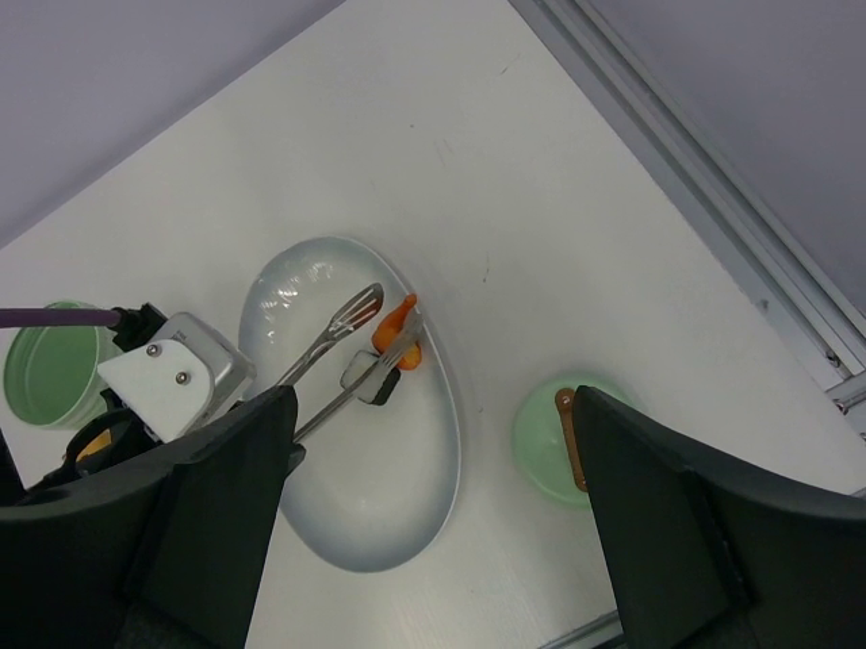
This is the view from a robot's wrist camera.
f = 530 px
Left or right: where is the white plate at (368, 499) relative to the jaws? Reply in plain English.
Left, judging by the image.
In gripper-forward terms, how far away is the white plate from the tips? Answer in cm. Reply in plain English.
Close to 10.8 centimetres.
